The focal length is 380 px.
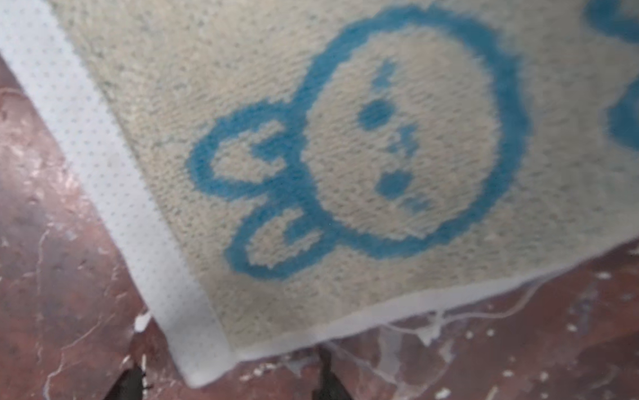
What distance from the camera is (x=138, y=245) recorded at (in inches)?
3.28

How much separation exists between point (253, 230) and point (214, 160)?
18 millimetres

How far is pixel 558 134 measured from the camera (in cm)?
8.9

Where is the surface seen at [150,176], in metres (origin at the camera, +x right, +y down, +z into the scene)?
(-0.037, -0.005, 0.076)

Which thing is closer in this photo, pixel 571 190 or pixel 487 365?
pixel 571 190

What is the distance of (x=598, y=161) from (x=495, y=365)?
0.056 m

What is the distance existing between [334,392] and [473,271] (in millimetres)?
41

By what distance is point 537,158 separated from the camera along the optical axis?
90 mm

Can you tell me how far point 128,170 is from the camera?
7.5 cm

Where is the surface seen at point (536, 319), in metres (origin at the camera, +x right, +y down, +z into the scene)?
(0.052, 0.027, 0.115)

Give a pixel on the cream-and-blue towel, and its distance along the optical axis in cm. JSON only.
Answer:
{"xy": [339, 93], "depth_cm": 7.7}

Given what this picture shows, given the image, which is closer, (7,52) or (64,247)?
(7,52)

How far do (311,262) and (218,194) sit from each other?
0.088ft

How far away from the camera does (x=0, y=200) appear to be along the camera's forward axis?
73 mm

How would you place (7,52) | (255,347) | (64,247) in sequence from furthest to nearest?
(255,347), (64,247), (7,52)

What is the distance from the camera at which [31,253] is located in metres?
0.080

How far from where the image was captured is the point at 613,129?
9.0 centimetres

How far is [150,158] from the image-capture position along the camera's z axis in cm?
7.5
